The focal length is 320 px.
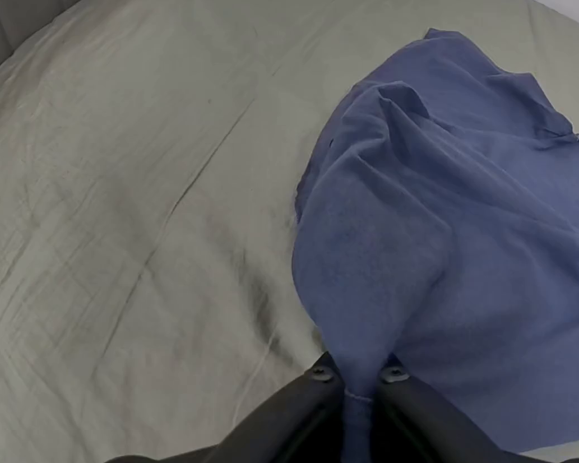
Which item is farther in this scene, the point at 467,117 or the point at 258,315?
the point at 467,117

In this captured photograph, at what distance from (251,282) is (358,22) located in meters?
0.355

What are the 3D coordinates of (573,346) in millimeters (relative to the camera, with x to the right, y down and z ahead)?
(176, 79, 137)

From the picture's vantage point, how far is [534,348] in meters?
0.141

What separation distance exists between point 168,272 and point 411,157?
6.97 inches

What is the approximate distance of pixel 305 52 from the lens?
1.009ft

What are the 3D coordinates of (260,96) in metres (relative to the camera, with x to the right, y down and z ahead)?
(-0.030, -0.121, 0.272)

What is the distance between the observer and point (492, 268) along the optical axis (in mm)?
161

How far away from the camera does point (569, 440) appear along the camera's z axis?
0.373ft

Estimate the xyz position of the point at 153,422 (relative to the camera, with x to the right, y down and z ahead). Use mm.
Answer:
(-83, 109, 155)

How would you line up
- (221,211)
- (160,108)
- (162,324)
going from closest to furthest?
(162,324)
(221,211)
(160,108)

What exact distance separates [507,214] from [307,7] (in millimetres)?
378

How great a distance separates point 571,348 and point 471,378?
0.264 feet

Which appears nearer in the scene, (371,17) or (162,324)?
(162,324)

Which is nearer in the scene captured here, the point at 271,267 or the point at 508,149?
the point at 271,267

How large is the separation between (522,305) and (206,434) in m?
0.197

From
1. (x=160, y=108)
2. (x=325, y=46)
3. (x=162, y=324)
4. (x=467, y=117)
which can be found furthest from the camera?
(x=325, y=46)

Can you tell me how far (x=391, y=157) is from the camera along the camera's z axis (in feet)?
0.664

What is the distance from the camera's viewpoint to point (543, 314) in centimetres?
14.8

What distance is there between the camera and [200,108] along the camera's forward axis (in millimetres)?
267

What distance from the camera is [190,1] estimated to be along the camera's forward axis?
0.390 metres

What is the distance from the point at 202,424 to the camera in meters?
0.156

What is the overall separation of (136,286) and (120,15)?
0.452 meters
